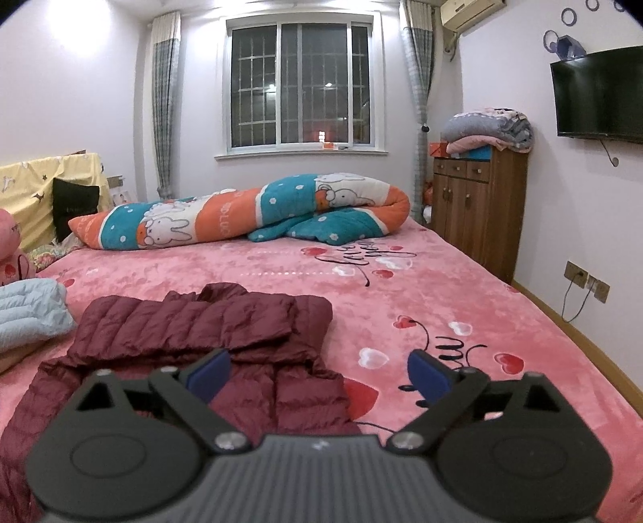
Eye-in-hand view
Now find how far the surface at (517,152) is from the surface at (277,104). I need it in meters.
About 1.90 m.
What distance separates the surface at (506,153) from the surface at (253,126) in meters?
Estimated: 1.98 m.
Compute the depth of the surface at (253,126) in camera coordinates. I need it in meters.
2.28 m from the camera.
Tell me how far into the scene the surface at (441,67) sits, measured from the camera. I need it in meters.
Estimated at 1.86 m.
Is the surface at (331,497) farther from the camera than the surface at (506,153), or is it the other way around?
It would be the surface at (506,153).
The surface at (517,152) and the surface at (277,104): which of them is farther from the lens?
The surface at (277,104) is deeper.
